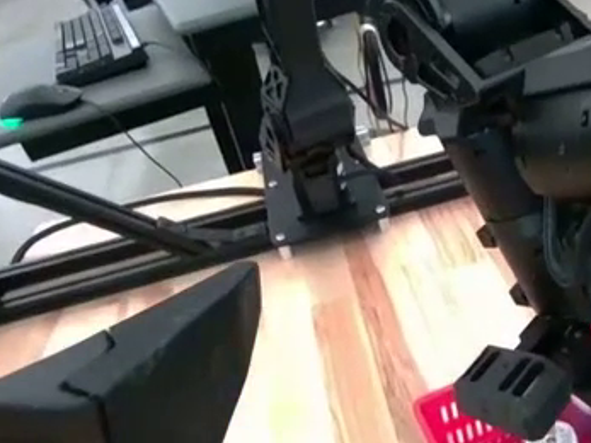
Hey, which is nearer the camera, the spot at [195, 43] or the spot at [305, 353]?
The spot at [305, 353]
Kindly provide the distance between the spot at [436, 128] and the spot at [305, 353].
Approx. 0.266 meters
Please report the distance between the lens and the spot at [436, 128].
Approx. 0.270 meters
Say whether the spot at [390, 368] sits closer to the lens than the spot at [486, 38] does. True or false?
False
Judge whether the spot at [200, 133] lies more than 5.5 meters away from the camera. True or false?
False
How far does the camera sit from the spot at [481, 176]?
Approx. 0.253 meters
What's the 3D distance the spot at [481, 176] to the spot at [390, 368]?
Approx. 0.231 meters
